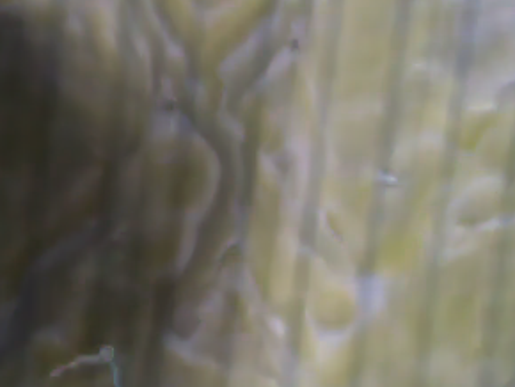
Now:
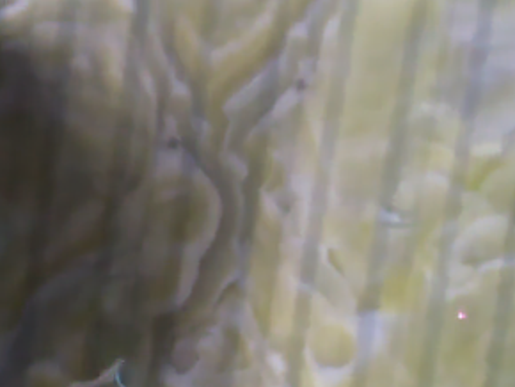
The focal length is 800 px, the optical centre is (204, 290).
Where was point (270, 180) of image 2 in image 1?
[268, 141]
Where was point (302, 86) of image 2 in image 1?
[296, 46]
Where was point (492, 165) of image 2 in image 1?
[486, 124]
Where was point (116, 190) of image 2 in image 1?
[113, 156]
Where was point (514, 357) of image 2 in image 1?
[510, 316]
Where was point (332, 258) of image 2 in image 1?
[331, 222]
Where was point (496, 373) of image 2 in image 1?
[493, 332]
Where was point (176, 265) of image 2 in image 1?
[175, 230]
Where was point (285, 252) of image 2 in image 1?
[283, 216]
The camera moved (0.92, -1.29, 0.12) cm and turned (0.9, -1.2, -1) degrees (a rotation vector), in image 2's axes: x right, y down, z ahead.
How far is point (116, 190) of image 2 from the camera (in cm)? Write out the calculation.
Same point in image 1: (113, 156)
Lens distortion: small
Without the rotation = (113, 156) rotated by (-0.9, 1.2, 1) degrees = (132, 168)
Disparity in y = 168 - 190 = -22 px
Pixels from centre = 168 - 290 = -122 px
Depth = (focal length * move down - pixels from centre * move ahead) / disparity = (800 * (-1.29) - (-122) * 0.12) / (-22) = (-1032 - (-14.64)) / (-22) = -1017.36 / (-22) = 46.2 cm
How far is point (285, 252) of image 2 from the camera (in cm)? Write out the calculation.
Same point in image 1: (283, 216)
Lens distortion: small
Without the rotation = (283, 216) rotated by (-0.9, 1.2, 1) degrees = (301, 230)
Disparity in y = 230 - 252 = -22 px
Pixels from centre = 230 - 290 = -60 px
Depth = (focal length * move down - pixels from centre * move ahead) / disparity = (800 * (-1.29) - (-60) * 0.12) / (-22) = (-1032 - (-7.2)) / (-22) = -1024.8 / (-22) = 46.6 cm
